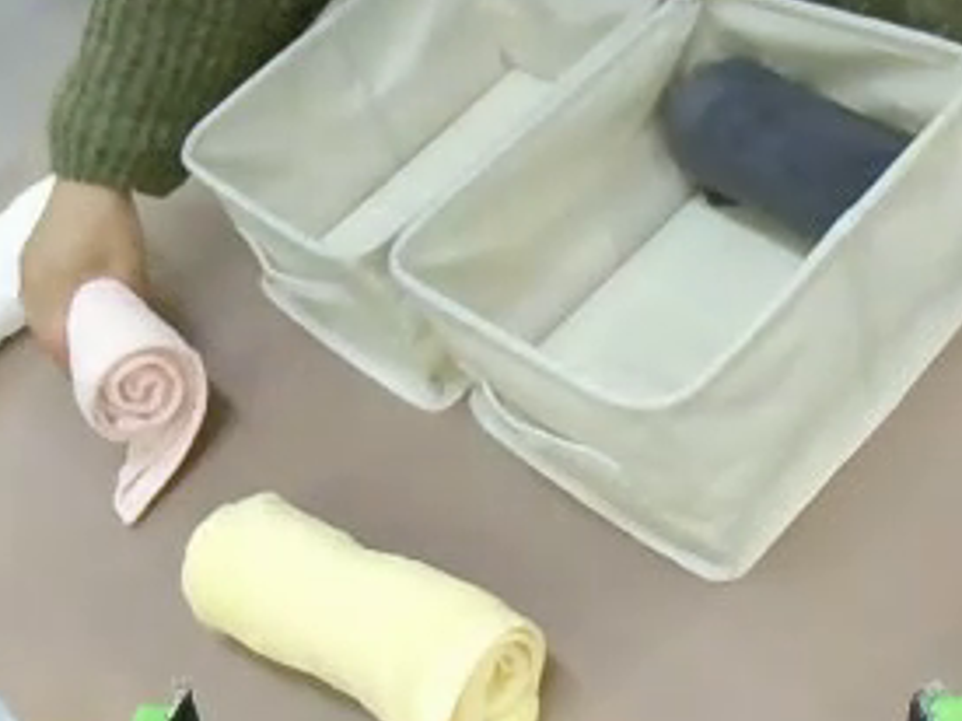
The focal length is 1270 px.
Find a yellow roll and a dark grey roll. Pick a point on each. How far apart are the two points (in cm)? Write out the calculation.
Yellow roll: at (439, 659), depth ≈ 57.8 cm
Dark grey roll: at (757, 141), depth ≈ 72.7 cm
Gap across the image ≈ 32.1 cm
Depth gap = 72.7 - 57.8 = 14.9 cm
Straight-line distance = sqrt(gap across the image^2 + depth gap^2) = sqrt(32.1^2 + 14.9^2) = 35.4 cm
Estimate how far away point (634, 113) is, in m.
0.763
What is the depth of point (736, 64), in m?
0.748
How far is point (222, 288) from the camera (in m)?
0.931
